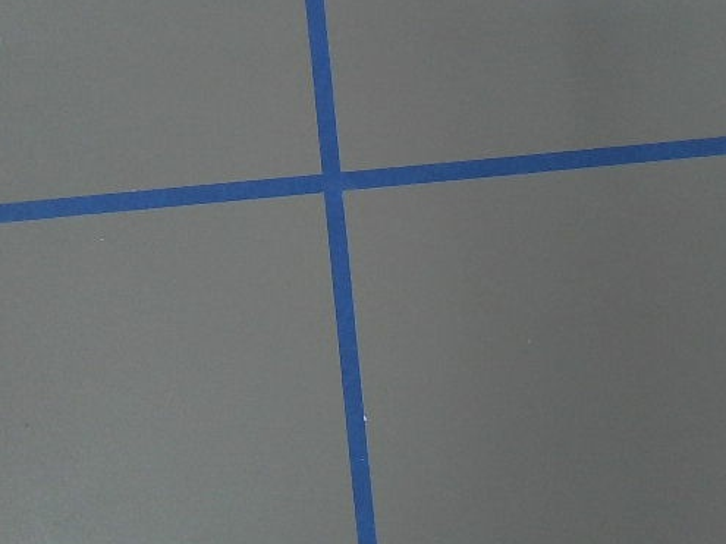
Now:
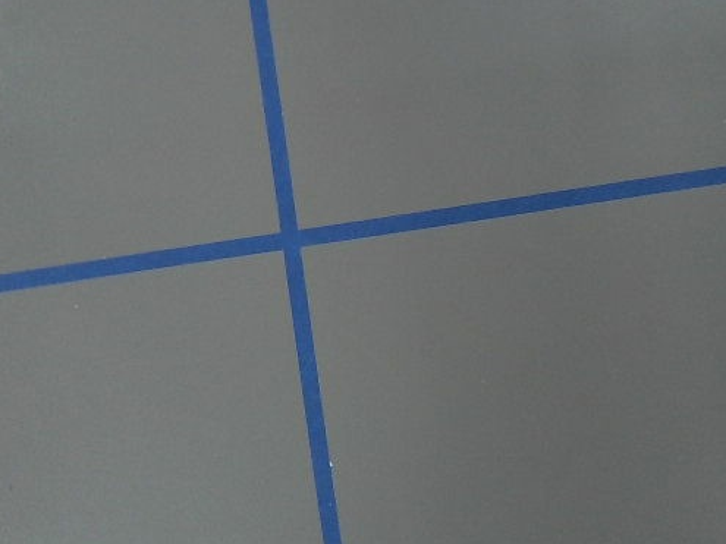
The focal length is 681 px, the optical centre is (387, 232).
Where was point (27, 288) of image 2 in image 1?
[51, 218]
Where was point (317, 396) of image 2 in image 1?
[353, 348]
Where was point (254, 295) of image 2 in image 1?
[291, 239]
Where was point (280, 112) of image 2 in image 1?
[328, 45]
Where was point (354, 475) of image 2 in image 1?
[387, 431]
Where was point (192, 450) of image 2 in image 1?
[220, 397]
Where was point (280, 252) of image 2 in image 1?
[321, 195]
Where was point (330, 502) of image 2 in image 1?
[361, 457]
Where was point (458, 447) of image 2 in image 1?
[496, 408]
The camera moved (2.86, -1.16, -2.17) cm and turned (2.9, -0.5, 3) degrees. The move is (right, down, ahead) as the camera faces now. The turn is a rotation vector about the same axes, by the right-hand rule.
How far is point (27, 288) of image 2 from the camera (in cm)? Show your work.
In image 1: (51, 218)
Lens distortion: small
Without the rotation = (51, 218) rotated by (-2.9, 0.5, -3) degrees = (59, 270)
Disparity in x = 59 - 27 = 32 px
Pixels from centre = 59 - 387 = -328 px
Depth = (focal length * move right - pixels from centre * move ahead) / disparity = (681 * 2.86 - (-328) * (-2.17)) / 32 = (1947.66 - 711.76) / 32 = 1235.9 / 32 = 38.6 cm
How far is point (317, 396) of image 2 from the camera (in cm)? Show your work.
In image 1: (353, 348)
Lens distortion: small
Without the rotation = (353, 348) rotated by (-2.9, 0.5, -3) degrees = (366, 385)
Disparity in x = 366 - 317 = 49 px
Pixels from centre = 366 - 387 = -21 px
Depth = (focal length * move right - pixels from centre * move ahead) / disparity = (681 * 2.86 - (-21) * (-2.17)) / 49 = (1947.66 - 45.57) / 49 = 1902.09 / 49 = 38.8 cm
